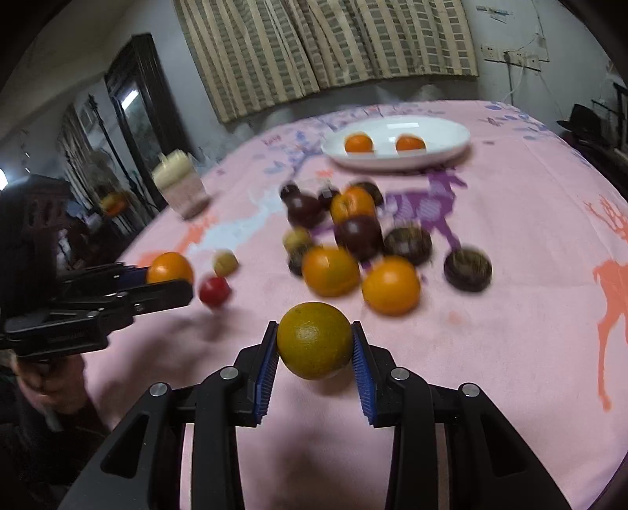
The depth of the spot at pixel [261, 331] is 175 millimetres.
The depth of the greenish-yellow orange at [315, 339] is 95 millimetres.
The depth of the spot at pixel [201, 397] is 61 millimetres.
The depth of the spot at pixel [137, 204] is 1828 millimetres.
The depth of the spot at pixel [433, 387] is 70 millimetres.
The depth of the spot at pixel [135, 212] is 1965 millimetres.
